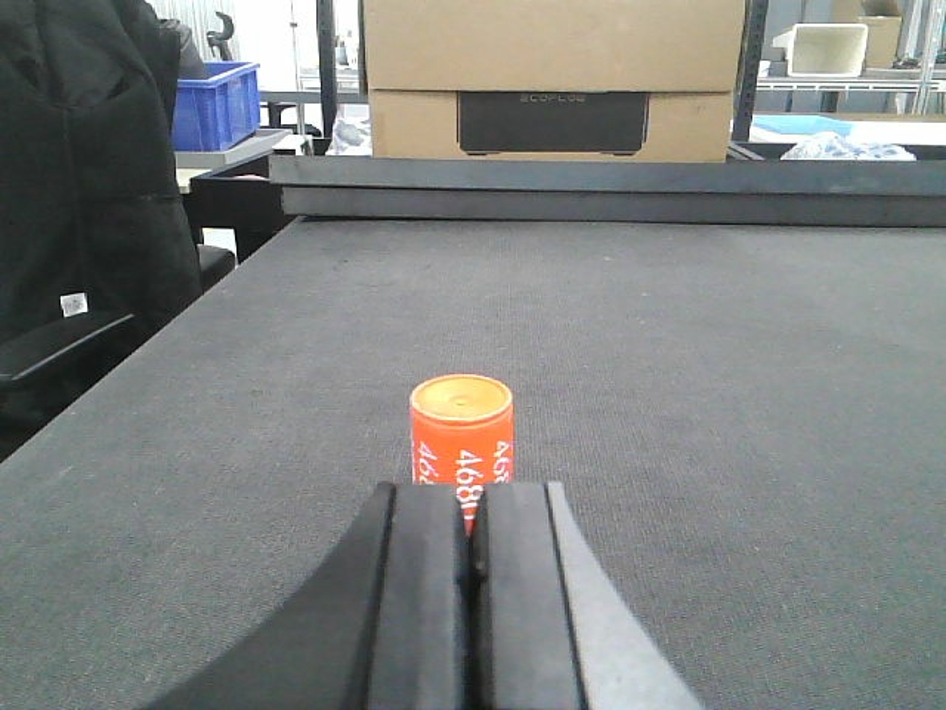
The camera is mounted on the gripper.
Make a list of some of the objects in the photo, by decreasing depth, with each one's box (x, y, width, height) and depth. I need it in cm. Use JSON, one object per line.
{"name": "blue plastic crate", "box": [173, 62, 87, 89], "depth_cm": 148.3}
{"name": "black jacket", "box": [0, 0, 200, 346], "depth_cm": 97.0}
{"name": "cardboard box", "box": [370, 90, 363, 73], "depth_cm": 92.3}
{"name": "cardboard box", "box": [364, 0, 381, 93], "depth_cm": 88.2}
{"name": "orange cylinder", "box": [409, 374, 105, 158], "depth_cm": 30.2}

